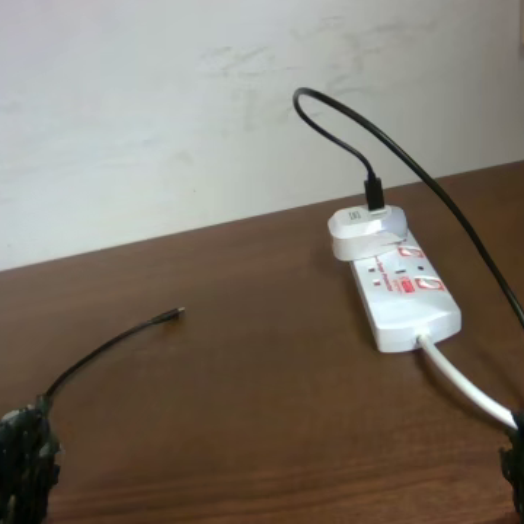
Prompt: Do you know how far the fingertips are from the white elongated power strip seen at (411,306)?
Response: 27.7cm

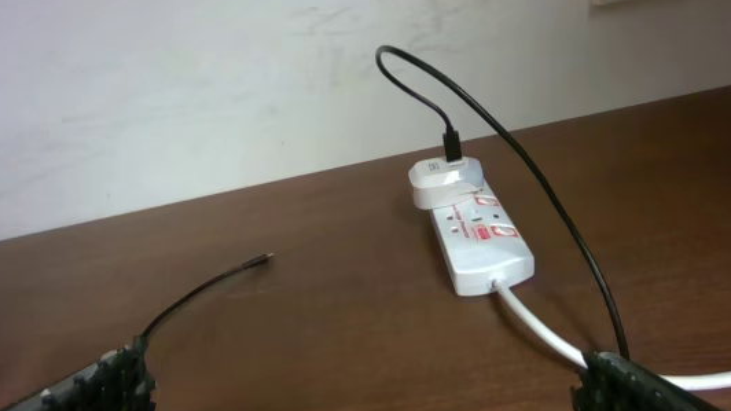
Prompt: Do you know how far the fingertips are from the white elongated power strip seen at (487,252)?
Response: 27.7cm

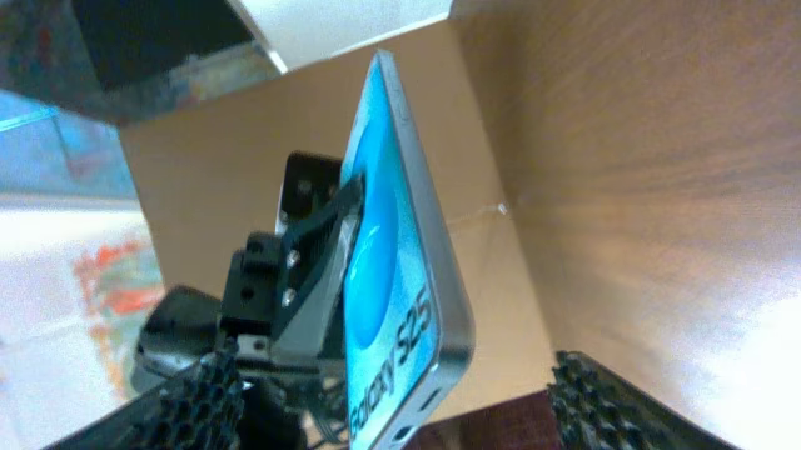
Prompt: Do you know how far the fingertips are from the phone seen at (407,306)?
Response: 1.7cm

